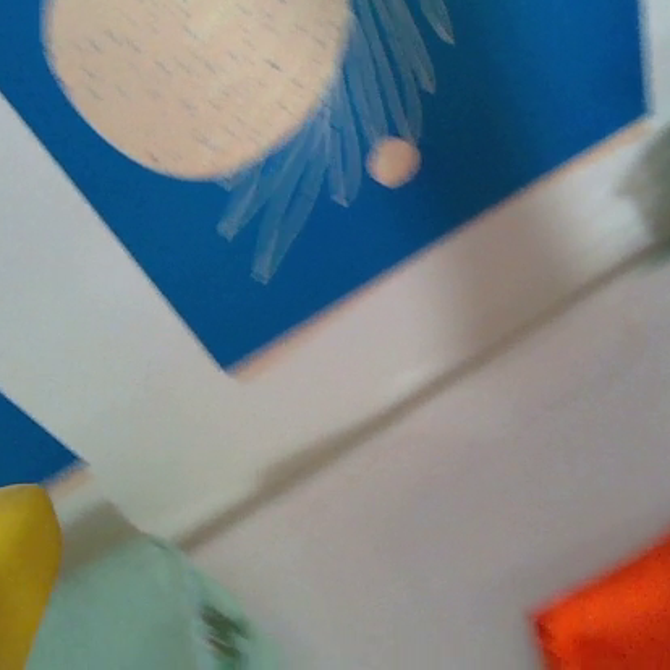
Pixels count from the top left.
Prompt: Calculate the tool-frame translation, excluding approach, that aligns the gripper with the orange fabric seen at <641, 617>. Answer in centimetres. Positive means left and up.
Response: (-16.0, -26.6)

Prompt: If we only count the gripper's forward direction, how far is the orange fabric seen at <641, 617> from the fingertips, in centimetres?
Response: 17.9

